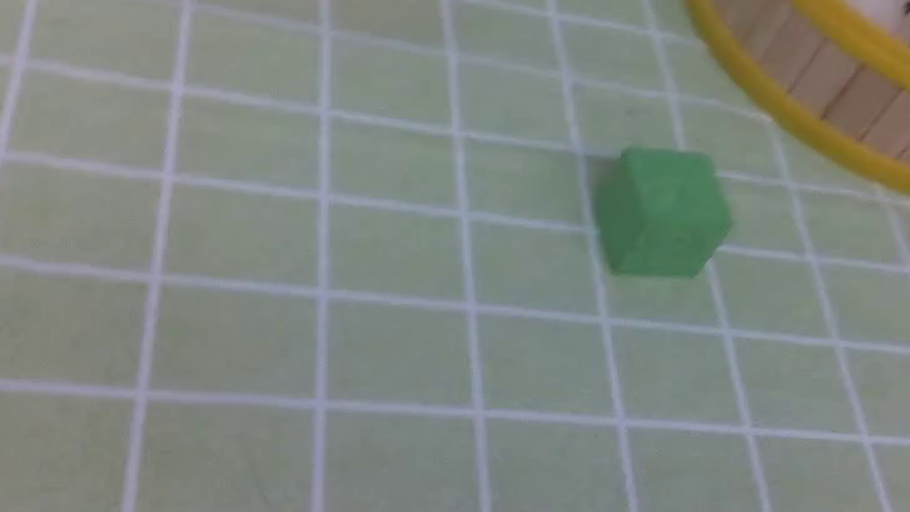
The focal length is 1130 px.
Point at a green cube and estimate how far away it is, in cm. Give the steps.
Location: (664, 217)
Endpoints: (593, 209), (730, 216)
Apparent span = √((730 − 593)² + (216 − 209)²) = 137 px
True span ≈ 5.2 cm
Depth = focal length × true span ÷ apparent span = 1130 × 5.2 ÷ 137 = 42.9 cm
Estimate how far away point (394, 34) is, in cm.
44.8
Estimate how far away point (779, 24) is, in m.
0.484
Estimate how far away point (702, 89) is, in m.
0.504
